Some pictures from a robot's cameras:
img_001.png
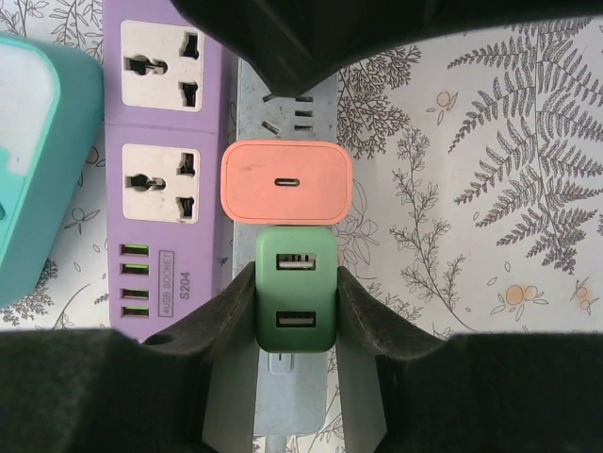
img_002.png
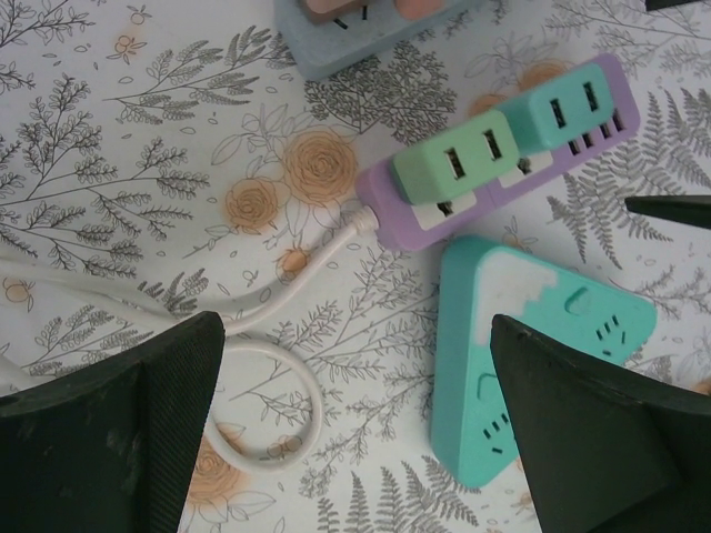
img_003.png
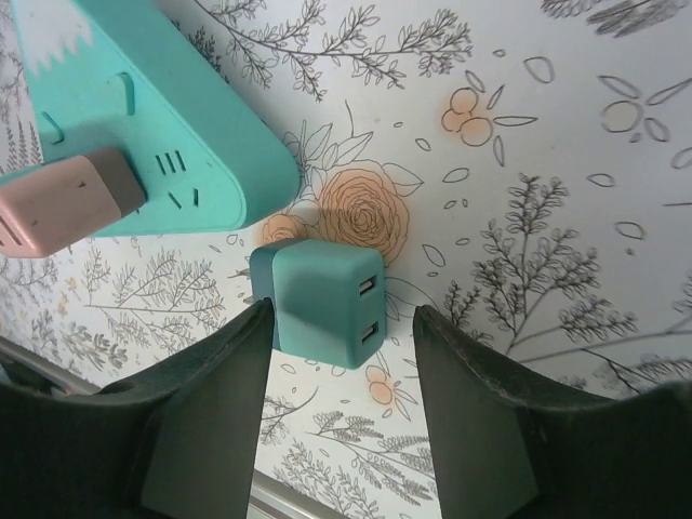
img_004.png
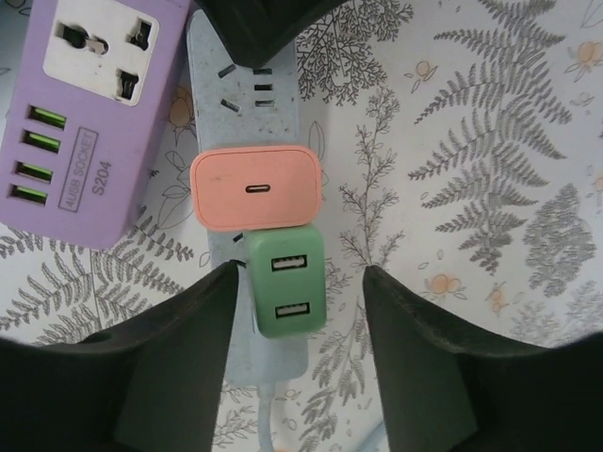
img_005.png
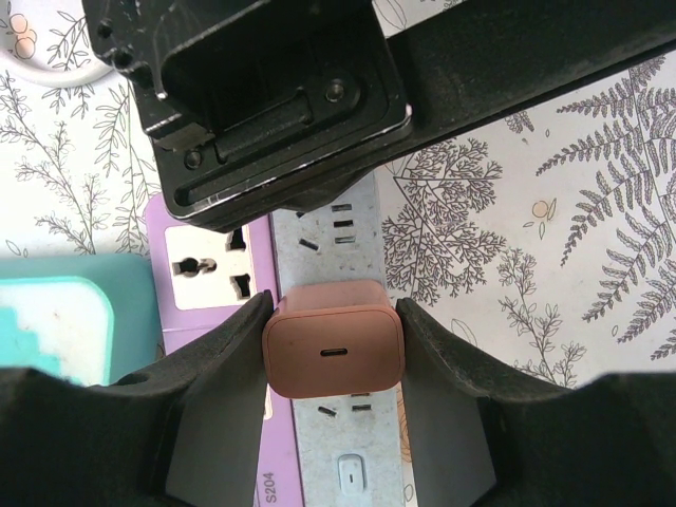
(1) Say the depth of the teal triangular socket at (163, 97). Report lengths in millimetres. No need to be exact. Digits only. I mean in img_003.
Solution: 144
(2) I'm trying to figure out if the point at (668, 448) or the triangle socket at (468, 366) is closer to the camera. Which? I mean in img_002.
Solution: point at (668, 448)
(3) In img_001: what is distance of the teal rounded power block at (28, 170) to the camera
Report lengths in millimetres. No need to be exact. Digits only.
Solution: 149
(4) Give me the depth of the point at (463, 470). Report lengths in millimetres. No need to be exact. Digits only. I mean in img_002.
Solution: 230
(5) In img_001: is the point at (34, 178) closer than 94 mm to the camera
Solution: nope
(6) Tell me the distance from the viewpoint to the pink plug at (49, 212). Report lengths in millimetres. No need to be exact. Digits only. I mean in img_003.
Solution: 144
